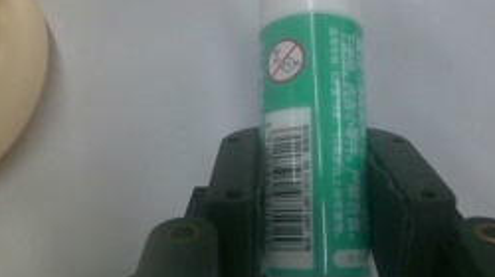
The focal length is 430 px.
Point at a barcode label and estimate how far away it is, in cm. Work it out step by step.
Pixel: (290, 234)
Opposite edges: (289, 109), (289, 268)
Apparent size = 268 - 109 = 159 px
True size ≈ 3.1 cm
Depth = focal length · true size / apparent size = 430 · 3.1 / 159 = 8.4 cm
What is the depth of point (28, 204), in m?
0.14
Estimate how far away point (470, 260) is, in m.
0.06
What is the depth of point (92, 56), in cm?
15.5
